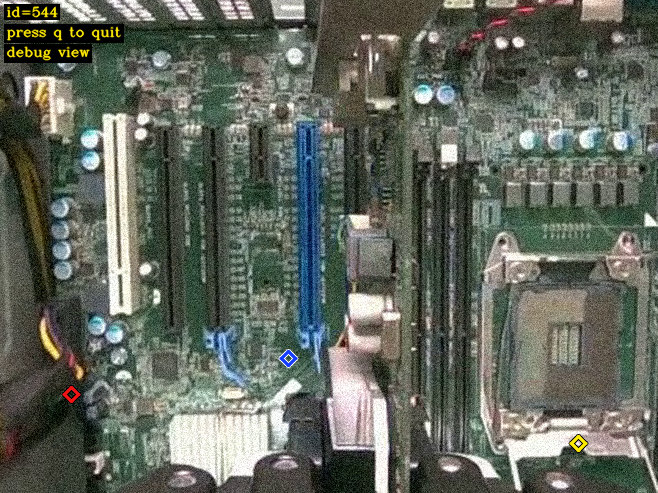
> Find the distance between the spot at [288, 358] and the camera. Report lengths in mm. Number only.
280
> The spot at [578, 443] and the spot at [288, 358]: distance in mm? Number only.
134
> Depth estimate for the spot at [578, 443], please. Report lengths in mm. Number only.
275
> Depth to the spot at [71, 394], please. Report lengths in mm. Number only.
256
